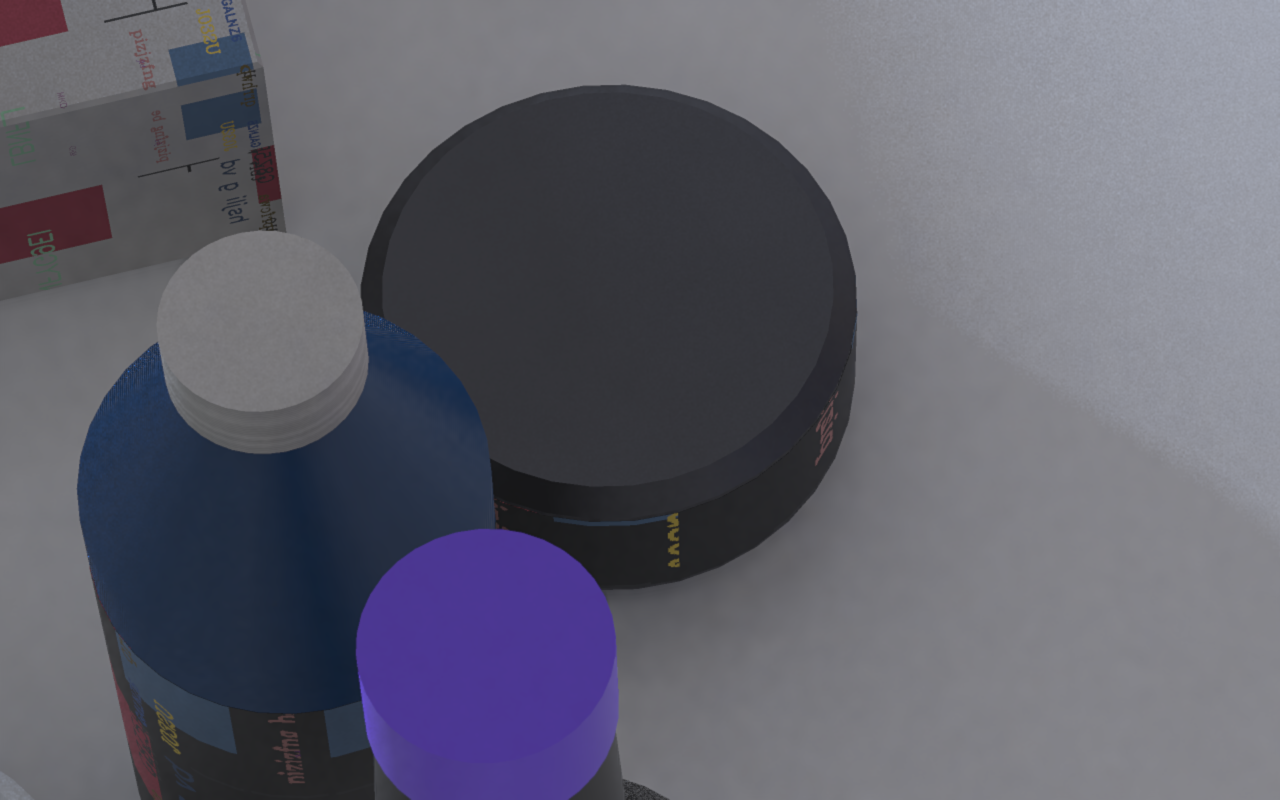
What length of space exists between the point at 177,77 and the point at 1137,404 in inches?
6.99

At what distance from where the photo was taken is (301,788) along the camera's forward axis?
0.93 m

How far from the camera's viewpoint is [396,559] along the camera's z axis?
2.910 feet

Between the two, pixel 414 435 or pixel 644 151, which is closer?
pixel 414 435

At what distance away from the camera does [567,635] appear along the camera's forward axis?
0.69 m

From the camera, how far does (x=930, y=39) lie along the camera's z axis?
3.526ft

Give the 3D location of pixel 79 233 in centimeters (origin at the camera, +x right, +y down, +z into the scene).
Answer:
(-9.8, -2.9, 103.8)

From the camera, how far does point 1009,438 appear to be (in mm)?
1036

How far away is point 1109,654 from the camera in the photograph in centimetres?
101.6

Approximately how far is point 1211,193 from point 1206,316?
25mm

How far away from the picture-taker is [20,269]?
3.424 feet

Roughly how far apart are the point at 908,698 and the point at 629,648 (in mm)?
49

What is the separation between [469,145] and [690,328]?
0.05m

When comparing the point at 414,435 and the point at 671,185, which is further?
the point at 671,185

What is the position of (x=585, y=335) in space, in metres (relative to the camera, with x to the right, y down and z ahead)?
(-0.009, -0.011, 1.007)

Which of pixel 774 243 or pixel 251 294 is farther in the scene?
pixel 774 243

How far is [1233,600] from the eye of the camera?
102.0cm
